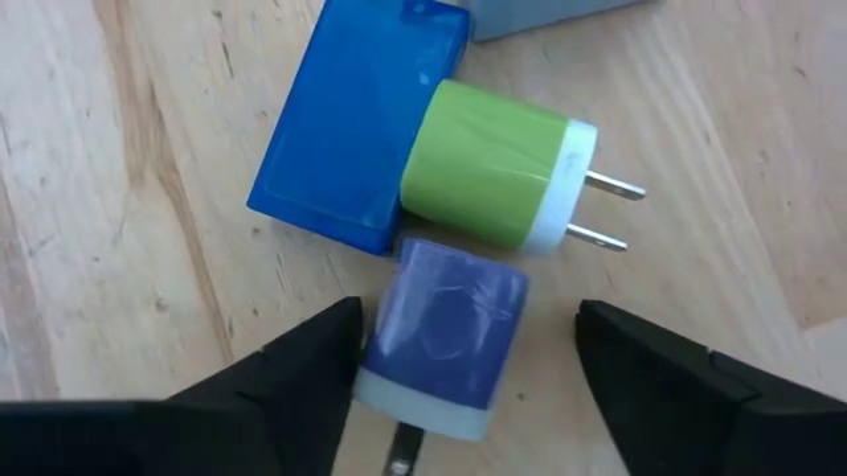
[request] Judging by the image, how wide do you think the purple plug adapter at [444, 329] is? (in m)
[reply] 0.03 metres
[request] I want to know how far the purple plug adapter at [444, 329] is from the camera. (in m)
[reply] 0.08 metres
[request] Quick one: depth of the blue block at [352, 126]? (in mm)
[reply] 95 millimetres
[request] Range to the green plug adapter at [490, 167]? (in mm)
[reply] 87 millimetres
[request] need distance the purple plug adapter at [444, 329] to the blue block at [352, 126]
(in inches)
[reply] 2 inches
